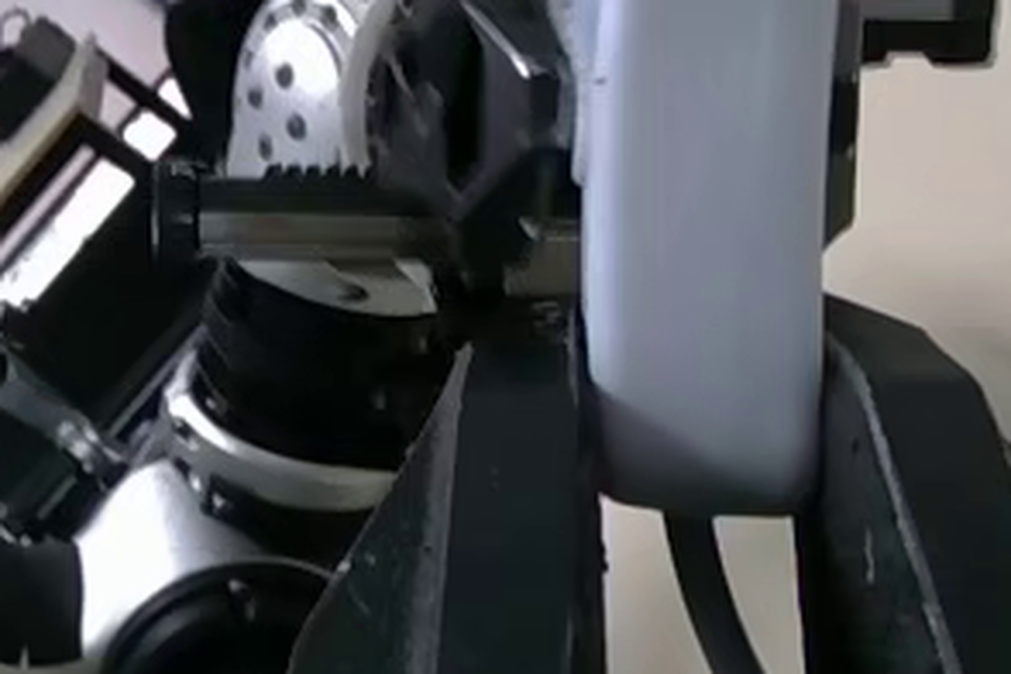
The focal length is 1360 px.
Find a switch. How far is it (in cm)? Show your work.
Position in the image: (720, 46)
Edge pixels: (594, 53), (834, 71)
Apparent size = sqrt((834 - 594)^2 + (71 - 53)^2) = 241 px
True size ≈ 1.4 cm
Depth = focal length * true size / apparent size = 1360 * 1.4 / 241 = 7.9 cm
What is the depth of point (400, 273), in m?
0.281
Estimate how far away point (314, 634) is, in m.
0.067
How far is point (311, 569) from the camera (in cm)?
31.4
